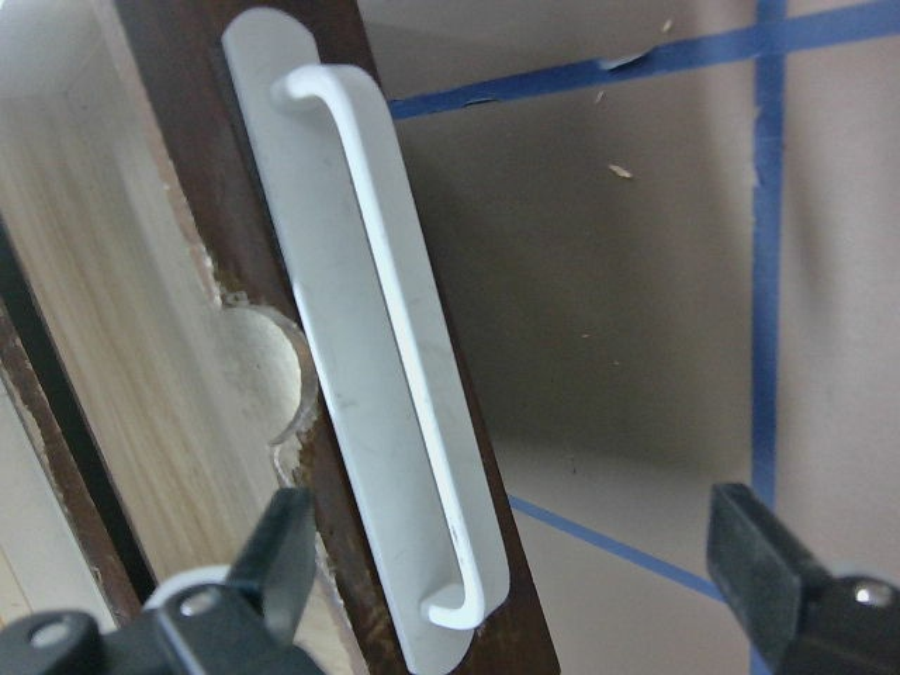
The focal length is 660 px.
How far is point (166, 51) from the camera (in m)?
0.161
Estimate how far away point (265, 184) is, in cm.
17.3
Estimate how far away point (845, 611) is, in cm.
9.5
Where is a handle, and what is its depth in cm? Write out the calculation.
Position in the image: (355, 101)
Edge pixels: (318, 64), (481, 620)
Span in pixels = √((481 - 318)² + (620 - 64)²) = 579 px
Real span ≈ 15.3 cm
Depth = focal length × real span / span in pixels = 660 × 15.3 / 579 = 17.4 cm
